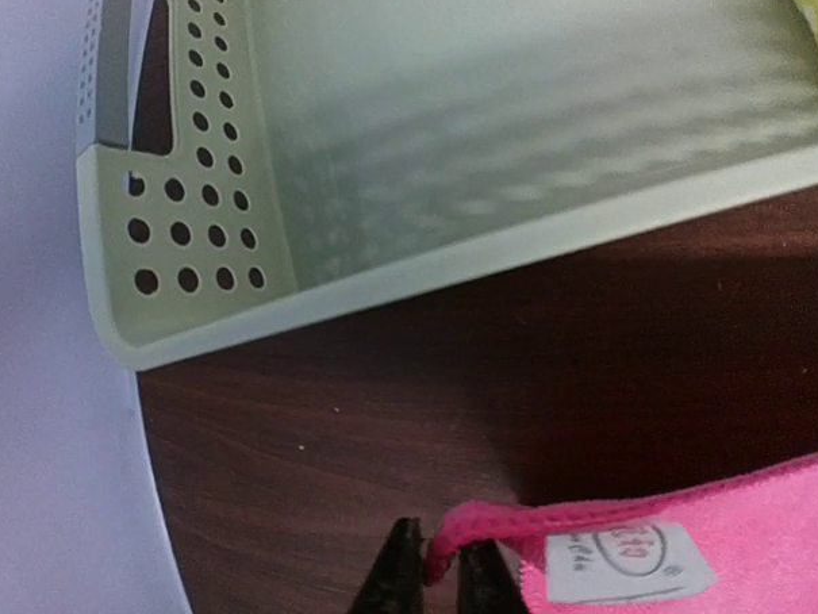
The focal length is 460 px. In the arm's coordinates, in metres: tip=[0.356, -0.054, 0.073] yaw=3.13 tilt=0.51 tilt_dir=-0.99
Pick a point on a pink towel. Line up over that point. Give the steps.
Pink towel: pixel (757, 553)
Spot straight below the gripper: (494, 452)
Offset right in the image ≈ 0.100 m
Offset up in the image ≈ -0.034 m
Image right, in the arm's axes = (cos(yaw), sin(yaw)) = (cos(3.13), sin(3.13)) = (-1.000, 0.012)
Image up, in the arm's axes = (-sin(yaw), cos(yaw)) = (-0.012, -1.000)
Move = offset right * image right + offset up * image up = 0.100 * (-1.000, 0.012) + (-0.034) * (-0.012, -1.000) = (-0.100, 0.035) m
New position = tip + move = (0.356, -0.054) + (-0.100, 0.035) = (0.256, -0.019) m
Length of the move = sqrt((-0.100)^2 + 0.035^2) = 0.106 m
Lined up before the move (within 0.02 m)? 0.106 >= 0.02, so no
